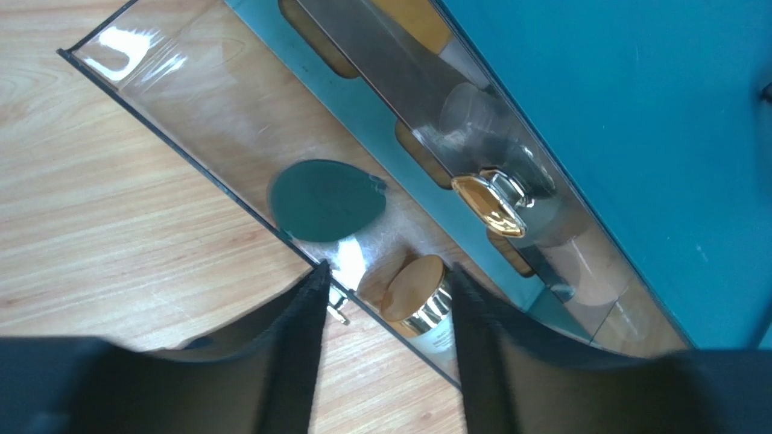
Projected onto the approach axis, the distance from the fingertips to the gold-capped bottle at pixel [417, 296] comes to 0.041 m.
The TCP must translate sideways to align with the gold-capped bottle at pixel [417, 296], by 0.016 m to the right.
